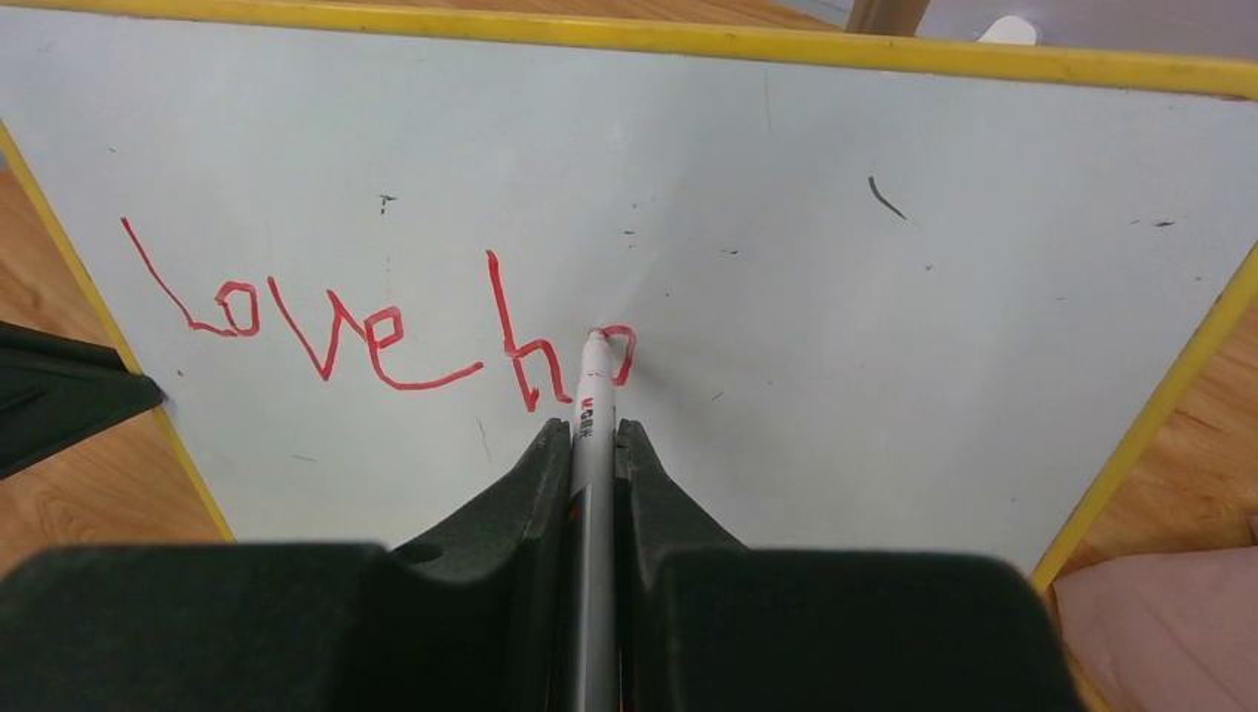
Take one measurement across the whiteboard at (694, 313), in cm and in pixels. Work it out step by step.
Physical size ≈ 33.2 cm
Edge pixels: (88, 271), (1181, 348)
Size in the image = √((1181 - 88)² + (348 - 271)²) = 1096 px
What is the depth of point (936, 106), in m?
0.133
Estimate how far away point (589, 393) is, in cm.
15.3
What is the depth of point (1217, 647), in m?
0.275
